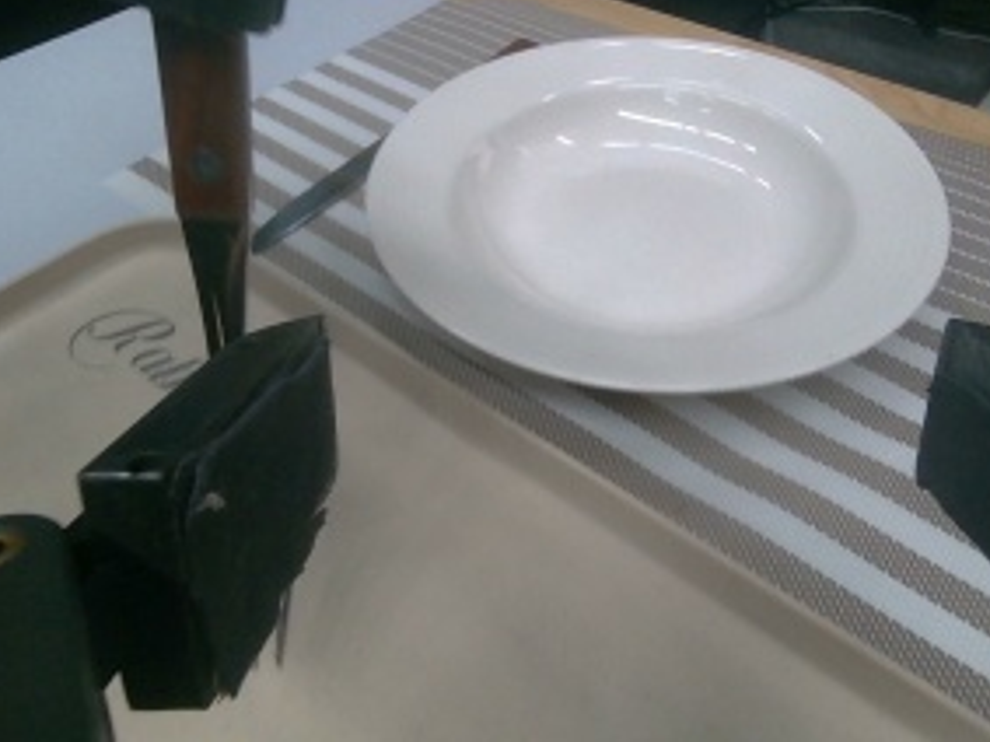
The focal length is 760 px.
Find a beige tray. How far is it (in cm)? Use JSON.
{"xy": [519, 610], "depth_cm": 20.6}
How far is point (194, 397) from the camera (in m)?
0.07
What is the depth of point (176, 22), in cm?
12.6
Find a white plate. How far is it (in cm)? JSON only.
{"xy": [659, 215], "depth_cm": 31.2}
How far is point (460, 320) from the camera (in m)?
0.24
